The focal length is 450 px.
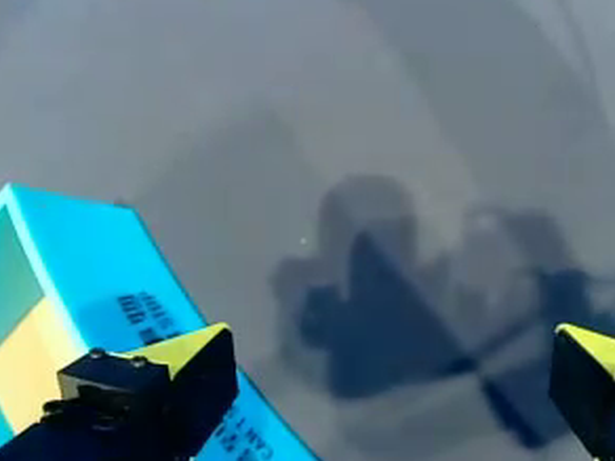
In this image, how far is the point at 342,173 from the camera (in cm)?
32.7

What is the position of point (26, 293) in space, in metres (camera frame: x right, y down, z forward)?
(-0.258, 0.066, 0.345)

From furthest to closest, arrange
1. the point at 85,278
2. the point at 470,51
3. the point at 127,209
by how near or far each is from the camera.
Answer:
the point at 127,209
the point at 470,51
the point at 85,278

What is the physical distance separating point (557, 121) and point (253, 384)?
1.030 feet

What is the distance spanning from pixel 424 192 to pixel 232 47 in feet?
0.645

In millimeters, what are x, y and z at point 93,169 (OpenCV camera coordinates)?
(-194, -47, 366)

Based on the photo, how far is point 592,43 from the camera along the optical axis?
29.3cm

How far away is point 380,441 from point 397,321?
9.9cm

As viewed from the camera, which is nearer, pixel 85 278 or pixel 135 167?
pixel 85 278

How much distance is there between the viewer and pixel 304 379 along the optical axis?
32.8 centimetres

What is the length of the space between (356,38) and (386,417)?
29.6 cm

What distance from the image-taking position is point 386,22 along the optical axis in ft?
1.064

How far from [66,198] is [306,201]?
0.175 meters

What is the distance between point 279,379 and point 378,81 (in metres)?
0.242

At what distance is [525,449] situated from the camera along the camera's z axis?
296 millimetres

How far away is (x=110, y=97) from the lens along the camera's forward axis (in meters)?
0.366

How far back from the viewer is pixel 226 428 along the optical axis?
0.855 feet

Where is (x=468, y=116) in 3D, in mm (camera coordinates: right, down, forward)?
(120, -85, 311)

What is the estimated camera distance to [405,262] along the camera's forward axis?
12.48 inches

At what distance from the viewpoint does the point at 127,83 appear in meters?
0.363

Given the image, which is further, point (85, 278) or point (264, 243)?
point (264, 243)

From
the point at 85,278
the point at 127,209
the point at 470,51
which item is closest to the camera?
the point at 85,278
